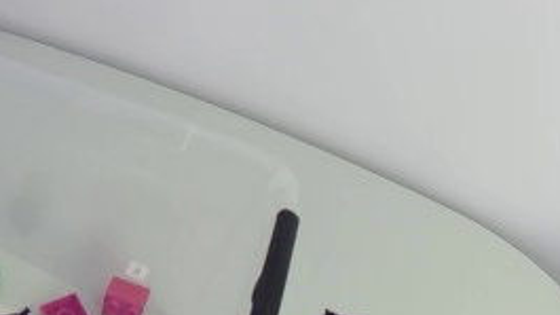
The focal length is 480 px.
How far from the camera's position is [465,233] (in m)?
0.597

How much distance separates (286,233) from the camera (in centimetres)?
23.8

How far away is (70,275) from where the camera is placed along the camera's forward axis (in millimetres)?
356

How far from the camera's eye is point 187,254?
0.324 metres

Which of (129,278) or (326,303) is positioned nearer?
(129,278)

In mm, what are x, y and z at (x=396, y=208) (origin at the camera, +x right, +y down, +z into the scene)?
(144, 60, 579)

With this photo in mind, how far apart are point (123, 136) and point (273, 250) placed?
119 millimetres

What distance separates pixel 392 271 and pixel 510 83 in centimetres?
25.4

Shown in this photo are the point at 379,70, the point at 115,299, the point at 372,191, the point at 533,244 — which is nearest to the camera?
the point at 115,299

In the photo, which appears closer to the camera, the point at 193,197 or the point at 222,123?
the point at 193,197

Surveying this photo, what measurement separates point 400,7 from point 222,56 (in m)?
0.218

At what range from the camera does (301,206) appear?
0.523 m

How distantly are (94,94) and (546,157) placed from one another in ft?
1.769

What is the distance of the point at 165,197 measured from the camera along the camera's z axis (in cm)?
29.8

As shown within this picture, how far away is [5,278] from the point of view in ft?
1.112

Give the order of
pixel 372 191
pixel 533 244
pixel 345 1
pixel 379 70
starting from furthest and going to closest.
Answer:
pixel 533 244 → pixel 372 191 → pixel 379 70 → pixel 345 1

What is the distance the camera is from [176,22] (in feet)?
1.806

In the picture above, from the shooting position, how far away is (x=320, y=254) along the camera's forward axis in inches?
19.02

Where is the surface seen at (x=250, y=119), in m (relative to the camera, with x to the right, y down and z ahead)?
(-0.037, -0.048, 0.608)

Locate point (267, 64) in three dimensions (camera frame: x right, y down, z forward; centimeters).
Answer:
(-1.3, -11.0, 56.6)

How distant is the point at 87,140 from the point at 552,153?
54.3 cm

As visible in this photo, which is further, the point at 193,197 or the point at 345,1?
the point at 345,1

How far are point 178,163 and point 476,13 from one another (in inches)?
14.58
